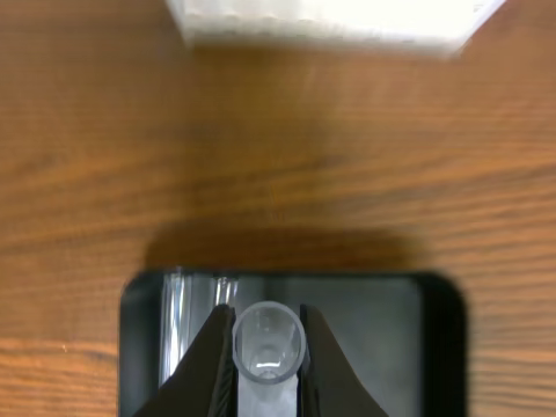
**What's the distance to point <287, 175> from the camera position?
[1] 246 mm
[2] 47 mm
[3] 82 mm
[4] 142 mm**
[1]

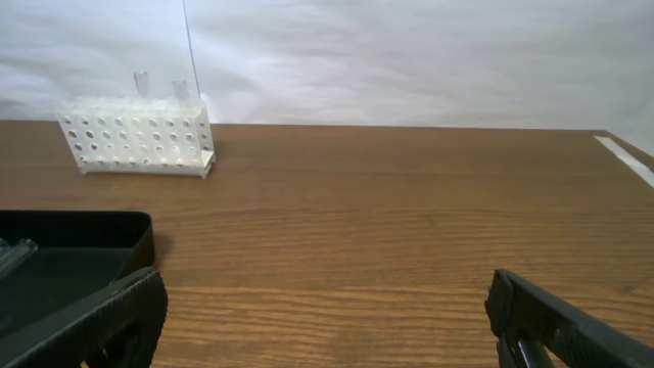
**What's the distance to point <627, 274> from the camera position?
[1] 337 mm
[2] 709 mm**
[1]

